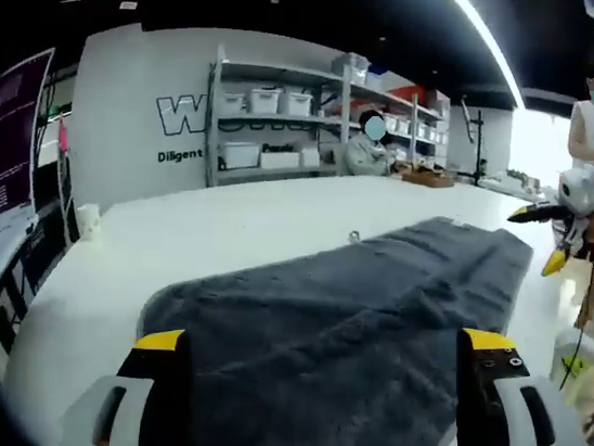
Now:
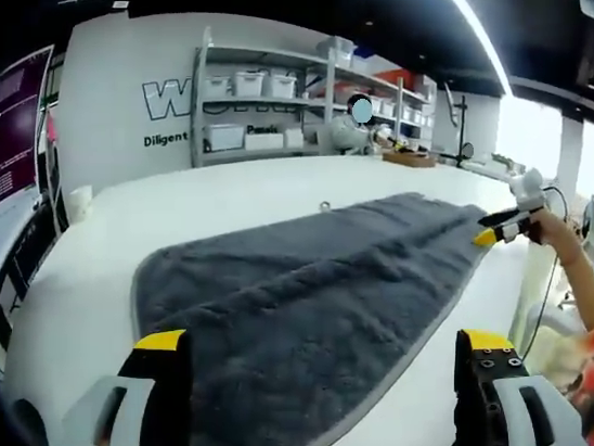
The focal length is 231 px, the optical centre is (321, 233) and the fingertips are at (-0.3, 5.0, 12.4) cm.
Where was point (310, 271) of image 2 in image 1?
[353, 326]
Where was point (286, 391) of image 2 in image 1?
out of view
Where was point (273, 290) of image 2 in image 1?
[311, 351]
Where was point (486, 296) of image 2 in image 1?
[528, 336]
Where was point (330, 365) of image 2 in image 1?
[379, 435]
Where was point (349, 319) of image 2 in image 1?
[398, 380]
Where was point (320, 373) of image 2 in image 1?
out of view
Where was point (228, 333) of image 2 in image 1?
[260, 407]
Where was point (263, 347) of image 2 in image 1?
[304, 423]
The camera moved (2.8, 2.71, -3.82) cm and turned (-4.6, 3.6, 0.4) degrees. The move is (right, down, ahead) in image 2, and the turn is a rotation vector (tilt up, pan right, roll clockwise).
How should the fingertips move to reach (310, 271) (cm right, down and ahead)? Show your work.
In image 1: (353, 326)
Lens distortion: too large to triangulate
Depth by eye ≈ 25.7 cm
Right of the camera = (x - centre x) · depth / focal length = (310 - 321) · 25.7 / 231 = -1.2 cm
Down from the camera = (y - centre y) · depth / focal length = (271 - 233) · 25.7 / 231 = 4.2 cm
Offset = (right, down, depth) - fingertips = (-1.2, 4.2, 25.7) - (-0.3, 5.0, 12.4) = (-0.9, -0.8, 13.3) cm
Between the fingers? no
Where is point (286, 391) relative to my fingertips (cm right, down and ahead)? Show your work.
In image 1: out of view, so can't triangulate
Depth by eye ≈ 13.2 cm
Right of the camera ≈ -2.5 cm
Down from the camera ≈ 11.0 cm
Offset = (right, down, depth) - fingertips = (-2.5, 11.0, 13.2) - (-0.3, 5.0, 12.4) = (-2.2, 6.0, 0.8) cm
Between the fingers? no
